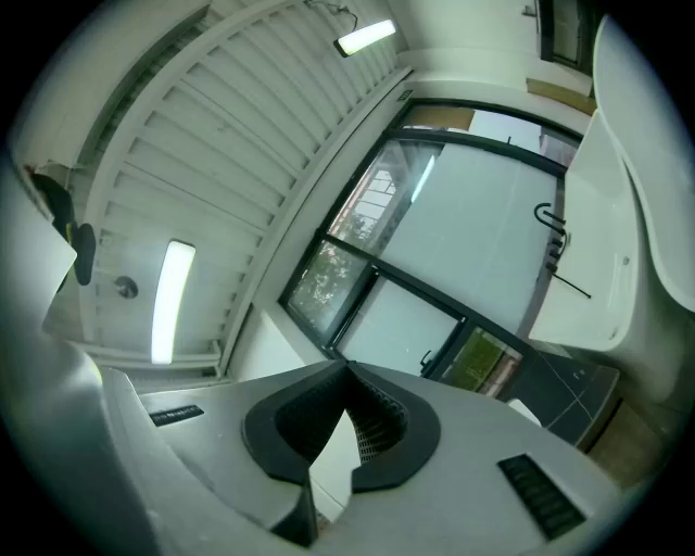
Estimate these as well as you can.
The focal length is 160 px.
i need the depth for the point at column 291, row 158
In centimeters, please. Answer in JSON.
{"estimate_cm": 164.8}
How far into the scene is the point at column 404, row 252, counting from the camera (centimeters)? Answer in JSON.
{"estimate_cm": 150.3}
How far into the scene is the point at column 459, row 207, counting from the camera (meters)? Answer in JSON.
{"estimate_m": 1.294}
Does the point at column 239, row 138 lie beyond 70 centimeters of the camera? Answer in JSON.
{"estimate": true}
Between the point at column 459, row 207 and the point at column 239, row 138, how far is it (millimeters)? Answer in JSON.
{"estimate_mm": 2283}
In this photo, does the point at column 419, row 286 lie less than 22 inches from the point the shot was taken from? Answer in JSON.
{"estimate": false}
